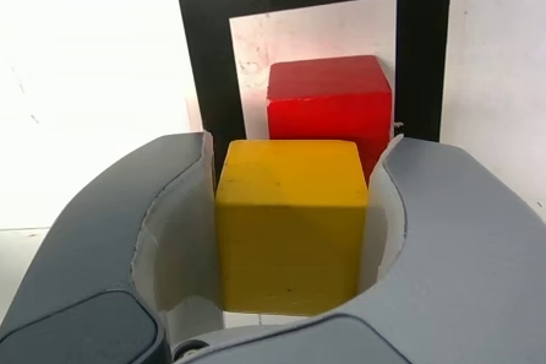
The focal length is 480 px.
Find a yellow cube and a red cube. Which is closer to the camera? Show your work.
Yellow cube: at (291, 223), depth ≈ 12.3 cm
Red cube: at (329, 106), depth ≈ 15.4 cm
Depths: 12.3 < 15.4
Closer: yellow cube
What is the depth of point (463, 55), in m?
0.178
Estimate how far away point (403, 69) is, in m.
0.184
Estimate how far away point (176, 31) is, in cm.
18.8
